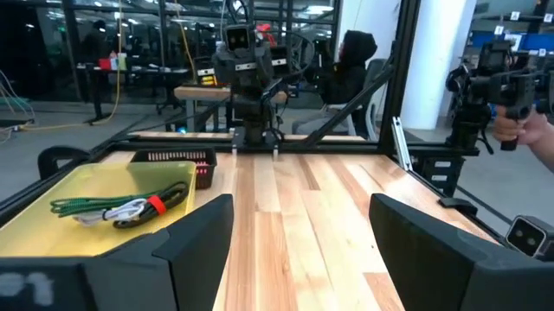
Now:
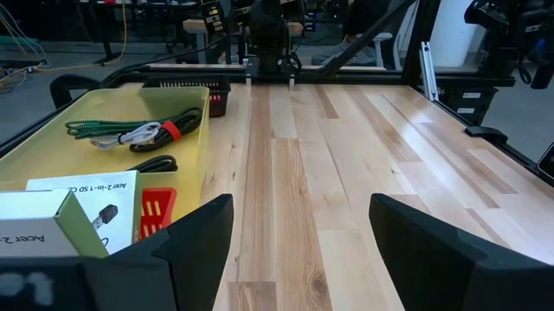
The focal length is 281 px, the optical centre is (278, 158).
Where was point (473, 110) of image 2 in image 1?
[445, 177]
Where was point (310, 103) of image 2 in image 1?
[293, 174]
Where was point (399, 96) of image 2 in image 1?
[376, 166]
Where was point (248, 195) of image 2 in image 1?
[231, 276]
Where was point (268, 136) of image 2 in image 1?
[252, 210]
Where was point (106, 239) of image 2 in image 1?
out of view
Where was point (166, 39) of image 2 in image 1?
[156, 100]
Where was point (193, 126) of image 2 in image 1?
[179, 200]
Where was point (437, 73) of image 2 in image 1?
[409, 144]
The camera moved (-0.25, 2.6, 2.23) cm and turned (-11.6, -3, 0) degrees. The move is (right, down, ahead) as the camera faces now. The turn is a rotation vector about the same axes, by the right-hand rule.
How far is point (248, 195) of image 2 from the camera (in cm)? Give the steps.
Match in image 1: (231, 276)
Lens distortion: small
Without the rotation = (231, 276) rotated by (11.6, 3, 0) degrees = (248, 213)
Disparity in y = 213 - 195 = 18 px
Pixels from centre = 213 - 158 = 55 px
Depth = (focal length × move down - pixels from centre × move ahead) / disparity = (281 × 2.6 - 55 × 2.23) / 18 = (730.6 - 122.65) / 18 = 607.95 / 18 = 33.8 cm
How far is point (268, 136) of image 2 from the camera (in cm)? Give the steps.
Match in image 1: (252, 210)
Lens distortion: small
Without the rotation = (252, 210) rotated by (11.6, 3, 0) degrees = (267, 152)
Disparity in y = 152 - 136 = 16 px
Pixels from centre = 152 - 158 = -6 px
Depth = (focal length × move down - pixels from centre × move ahead) / disparity = (281 × 2.6 - (-6) × 2.23) / 16 = (730.6 - (-13.38)) / 16 = 743.98 / 16 = 46.5 cm
